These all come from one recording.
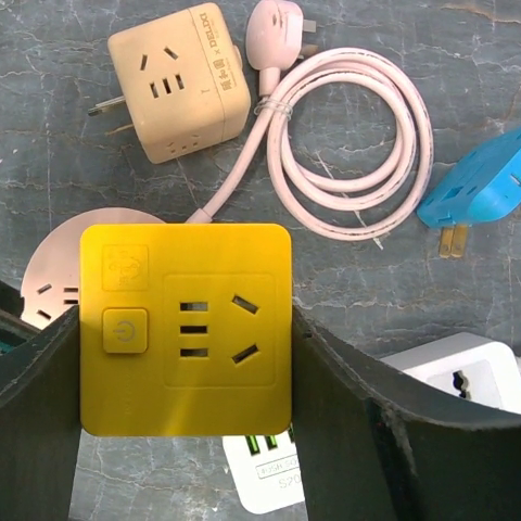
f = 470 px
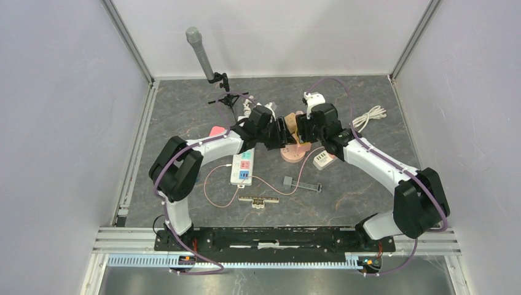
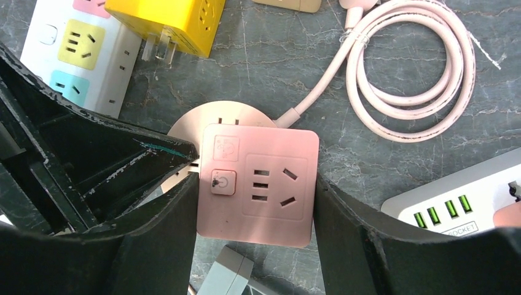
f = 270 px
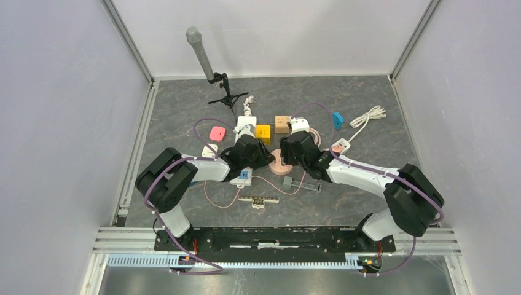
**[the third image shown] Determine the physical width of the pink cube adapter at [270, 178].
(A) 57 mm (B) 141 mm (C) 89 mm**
(A) 57 mm

